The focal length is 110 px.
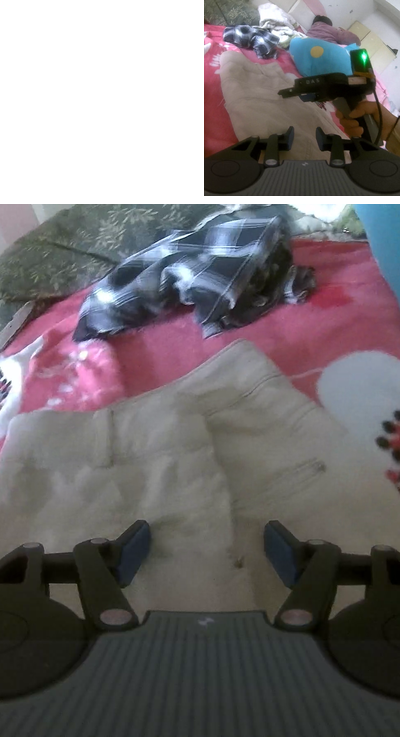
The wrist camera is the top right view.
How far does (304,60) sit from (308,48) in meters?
0.062

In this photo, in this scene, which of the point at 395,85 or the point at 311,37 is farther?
the point at 395,85

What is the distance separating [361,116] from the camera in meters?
0.170

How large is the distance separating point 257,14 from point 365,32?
2.048 meters

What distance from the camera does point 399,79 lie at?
166.2 cm

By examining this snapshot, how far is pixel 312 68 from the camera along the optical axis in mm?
465

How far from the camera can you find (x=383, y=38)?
5.708 ft

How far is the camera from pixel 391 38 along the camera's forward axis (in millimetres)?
1641

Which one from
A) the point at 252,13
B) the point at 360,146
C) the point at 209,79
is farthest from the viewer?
the point at 252,13

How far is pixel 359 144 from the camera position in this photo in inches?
2.97

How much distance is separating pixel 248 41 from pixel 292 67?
236 millimetres

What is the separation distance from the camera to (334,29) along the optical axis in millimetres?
889

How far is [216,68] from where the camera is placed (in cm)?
17.5

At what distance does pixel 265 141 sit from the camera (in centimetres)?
8.7

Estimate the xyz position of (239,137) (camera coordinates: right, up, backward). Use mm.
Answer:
(-83, -50, -125)

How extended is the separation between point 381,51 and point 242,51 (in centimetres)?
219.8

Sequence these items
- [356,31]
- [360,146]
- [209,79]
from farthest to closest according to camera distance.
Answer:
[356,31]
[209,79]
[360,146]

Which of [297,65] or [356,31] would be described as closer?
[297,65]

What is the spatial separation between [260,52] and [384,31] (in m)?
2.764

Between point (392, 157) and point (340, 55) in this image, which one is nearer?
point (392, 157)

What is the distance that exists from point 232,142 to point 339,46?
0.524 m

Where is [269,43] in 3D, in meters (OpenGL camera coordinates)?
(-0.118, 0.195, -0.358)

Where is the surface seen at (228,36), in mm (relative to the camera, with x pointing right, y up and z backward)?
(-216, 182, -243)
